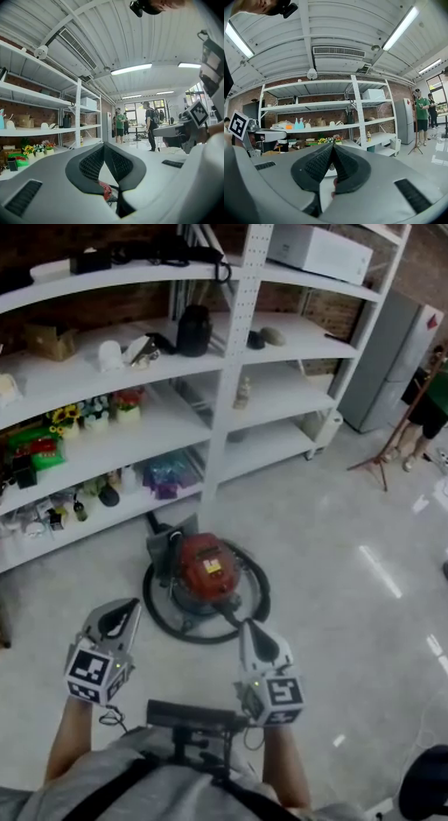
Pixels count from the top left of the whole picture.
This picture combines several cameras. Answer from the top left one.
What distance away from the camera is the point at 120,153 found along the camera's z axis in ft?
0.22

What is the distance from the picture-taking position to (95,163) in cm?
7.0

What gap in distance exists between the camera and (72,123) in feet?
5.34

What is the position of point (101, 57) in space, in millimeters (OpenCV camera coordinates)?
(-262, -1548, 1560)

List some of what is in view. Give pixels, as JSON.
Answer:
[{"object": "red vacuum cleaner", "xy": [105, 190]}]

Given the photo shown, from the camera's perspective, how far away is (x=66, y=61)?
3.692 ft

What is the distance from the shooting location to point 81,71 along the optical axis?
158.4cm

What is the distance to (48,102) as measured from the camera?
2.219 ft

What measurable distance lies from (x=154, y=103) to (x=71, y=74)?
6.10 m

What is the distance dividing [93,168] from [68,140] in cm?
187.5

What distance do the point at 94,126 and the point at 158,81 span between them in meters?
3.68

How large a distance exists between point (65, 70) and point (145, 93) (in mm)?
5105

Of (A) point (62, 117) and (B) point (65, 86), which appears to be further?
(A) point (62, 117)

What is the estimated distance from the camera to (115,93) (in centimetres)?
400.5

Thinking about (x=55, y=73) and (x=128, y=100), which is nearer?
(x=55, y=73)

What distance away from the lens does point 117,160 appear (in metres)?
0.07

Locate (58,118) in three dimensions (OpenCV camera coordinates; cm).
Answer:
(-117.4, 13.5, 117.7)

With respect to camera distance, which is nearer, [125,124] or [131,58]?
[131,58]
